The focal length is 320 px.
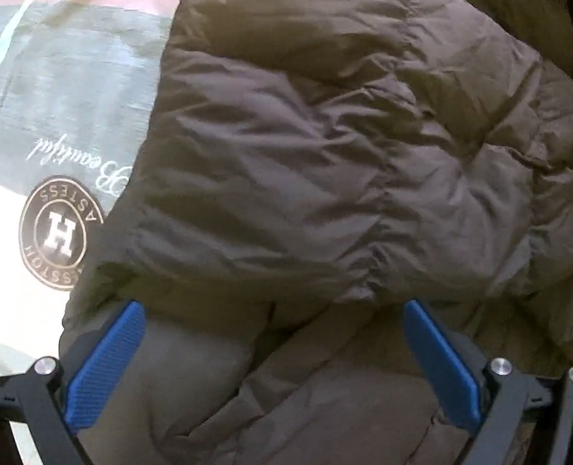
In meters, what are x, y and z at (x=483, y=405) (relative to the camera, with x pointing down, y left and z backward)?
(0.044, -0.050, -0.059)

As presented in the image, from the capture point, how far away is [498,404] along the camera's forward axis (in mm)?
55

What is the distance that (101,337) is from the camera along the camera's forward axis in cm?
8.1

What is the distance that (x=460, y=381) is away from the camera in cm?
7.0

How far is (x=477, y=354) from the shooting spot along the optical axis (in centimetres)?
7.6

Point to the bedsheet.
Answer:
(14, 54)

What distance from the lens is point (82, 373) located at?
0.212 ft

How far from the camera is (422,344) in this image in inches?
3.81

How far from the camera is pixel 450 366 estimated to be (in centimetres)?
7.7

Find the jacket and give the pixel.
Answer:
(349, 130)

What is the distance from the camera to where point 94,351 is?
74 mm
